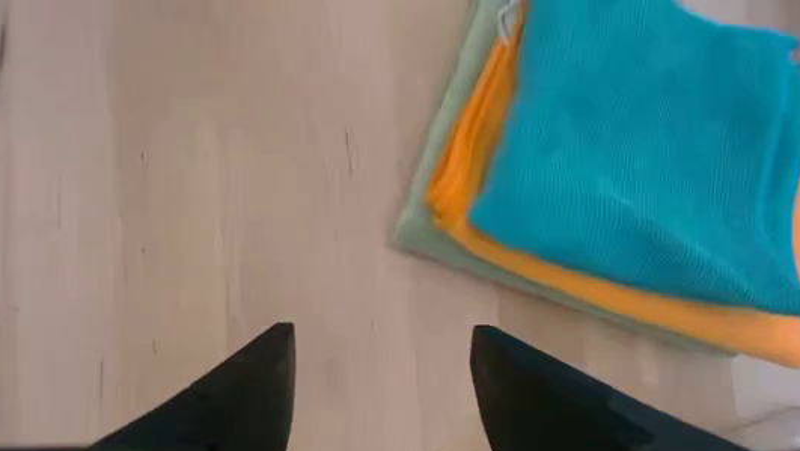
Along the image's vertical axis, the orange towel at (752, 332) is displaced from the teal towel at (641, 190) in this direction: down.
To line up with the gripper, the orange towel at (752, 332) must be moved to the left in this image.
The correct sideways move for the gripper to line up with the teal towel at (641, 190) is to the right.
